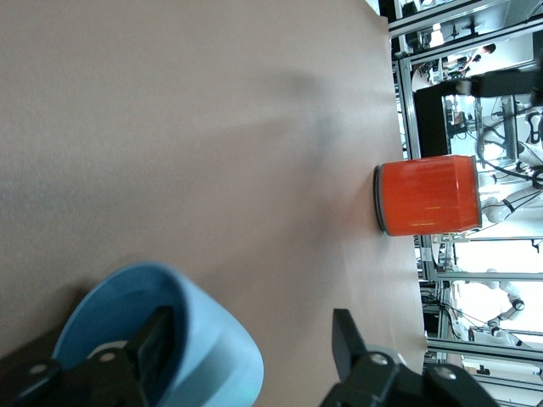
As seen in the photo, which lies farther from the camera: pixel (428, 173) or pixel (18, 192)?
pixel (428, 173)

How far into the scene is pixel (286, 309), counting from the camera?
13.9 inches

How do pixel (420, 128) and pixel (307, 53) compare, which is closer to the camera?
pixel (307, 53)

